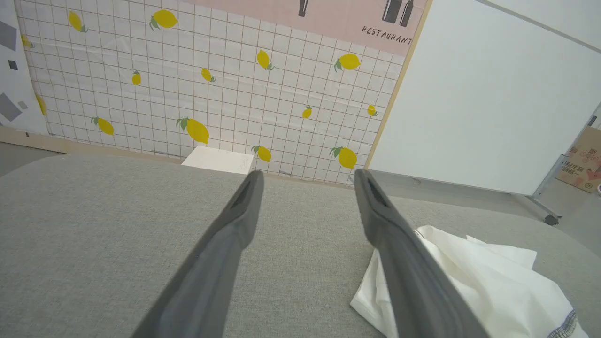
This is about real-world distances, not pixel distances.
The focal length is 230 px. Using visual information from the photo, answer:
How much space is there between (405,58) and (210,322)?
89.4cm

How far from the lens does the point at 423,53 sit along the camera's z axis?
3.051 ft

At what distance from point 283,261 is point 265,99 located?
2.157 ft

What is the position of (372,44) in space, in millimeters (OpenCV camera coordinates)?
(239, -378, 744)

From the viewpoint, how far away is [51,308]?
0.545 ft

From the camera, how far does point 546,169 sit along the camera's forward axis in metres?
1.223

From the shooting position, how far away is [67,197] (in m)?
0.272

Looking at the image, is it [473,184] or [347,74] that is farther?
[473,184]

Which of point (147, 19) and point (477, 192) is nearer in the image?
point (147, 19)

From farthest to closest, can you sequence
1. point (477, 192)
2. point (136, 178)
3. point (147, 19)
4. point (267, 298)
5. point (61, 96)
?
point (477, 192), point (61, 96), point (147, 19), point (136, 178), point (267, 298)

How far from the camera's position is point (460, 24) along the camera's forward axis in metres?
0.877

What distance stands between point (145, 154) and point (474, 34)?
1401mm

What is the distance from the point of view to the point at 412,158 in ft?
3.826

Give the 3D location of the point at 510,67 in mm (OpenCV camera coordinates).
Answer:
(921, -404, 958)

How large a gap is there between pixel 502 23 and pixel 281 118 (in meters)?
0.968

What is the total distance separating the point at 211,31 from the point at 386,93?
61.7 centimetres

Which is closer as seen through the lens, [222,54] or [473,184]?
[222,54]

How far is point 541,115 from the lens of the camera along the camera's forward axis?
3.515ft

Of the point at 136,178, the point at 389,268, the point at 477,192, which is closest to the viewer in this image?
the point at 389,268

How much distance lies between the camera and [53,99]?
770 millimetres

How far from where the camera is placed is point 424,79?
38.60 inches

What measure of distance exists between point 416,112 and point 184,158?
1.029 metres

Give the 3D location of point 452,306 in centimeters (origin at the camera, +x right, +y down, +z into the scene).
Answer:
(3.6, 3.5, 5.2)
